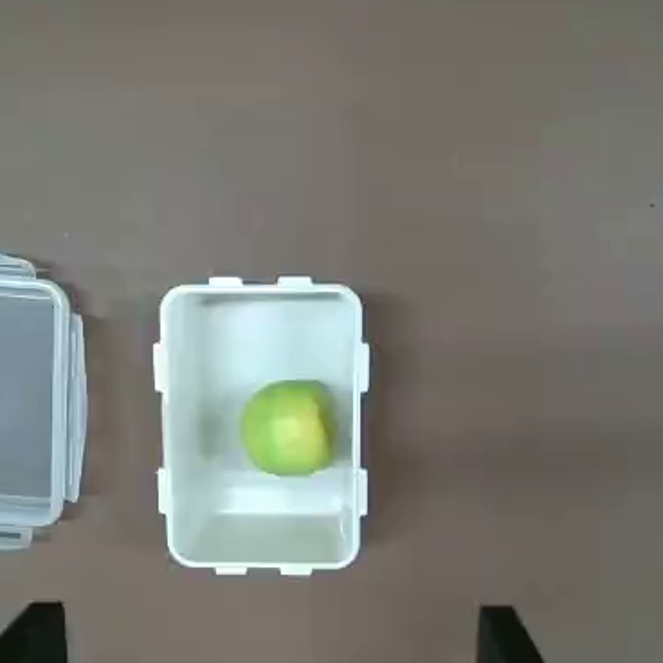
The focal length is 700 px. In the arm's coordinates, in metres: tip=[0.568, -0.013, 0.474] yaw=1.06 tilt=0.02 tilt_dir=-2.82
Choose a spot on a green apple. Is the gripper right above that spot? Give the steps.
Green apple: pixel (287, 433)
Spot straight below the gripper: (319, 392)
Gap right in the picture: about -0.025 m
Gap up in the picture: about -0.030 m
Picture right, in the arm's axes = (cos(yaw), sin(yaw)) = (cos(1.06), sin(1.06)) = (0.489, 0.872)
Picture up, in the arm's axes = (-sin(yaw), cos(yaw)) = (-0.872, 0.489)
Move = gap right * picture right + gap up * picture up = -0.025 * (0.489, 0.872) + (-0.030) * (-0.872, 0.489) = (0.014, -0.036) m
New position = tip + move = (0.568, -0.013) + (0.014, -0.036) = (0.582, -0.049) m
Length of the move = sqrt(0.014^2 + (-0.036)^2) = 0.039 m
Lined up (within 0.02 m)? 0.039 >= 0.02, so no
